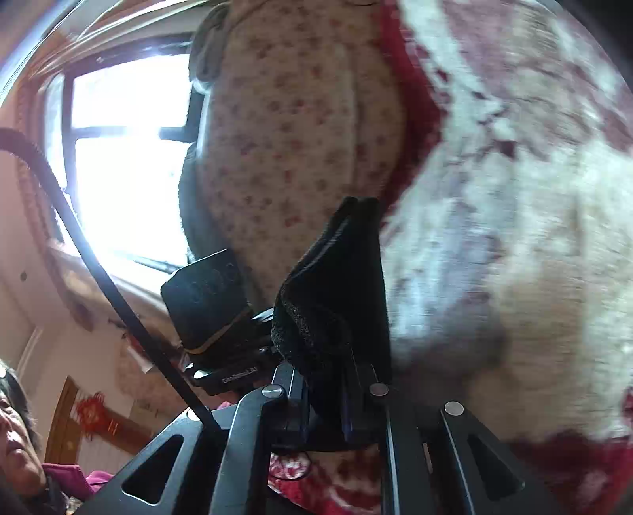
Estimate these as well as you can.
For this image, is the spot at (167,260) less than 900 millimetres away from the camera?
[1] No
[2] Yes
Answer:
[1]
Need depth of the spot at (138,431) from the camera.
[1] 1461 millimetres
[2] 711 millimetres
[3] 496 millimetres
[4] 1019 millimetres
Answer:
[1]
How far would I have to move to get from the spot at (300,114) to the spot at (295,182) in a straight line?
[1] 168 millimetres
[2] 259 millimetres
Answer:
[1]
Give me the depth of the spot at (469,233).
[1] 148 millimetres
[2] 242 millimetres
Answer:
[1]
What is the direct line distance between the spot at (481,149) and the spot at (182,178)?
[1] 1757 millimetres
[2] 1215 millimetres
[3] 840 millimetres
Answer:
[3]
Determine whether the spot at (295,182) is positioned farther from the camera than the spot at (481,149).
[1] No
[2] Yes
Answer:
[2]
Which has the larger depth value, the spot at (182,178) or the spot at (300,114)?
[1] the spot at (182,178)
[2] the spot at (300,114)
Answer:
[1]
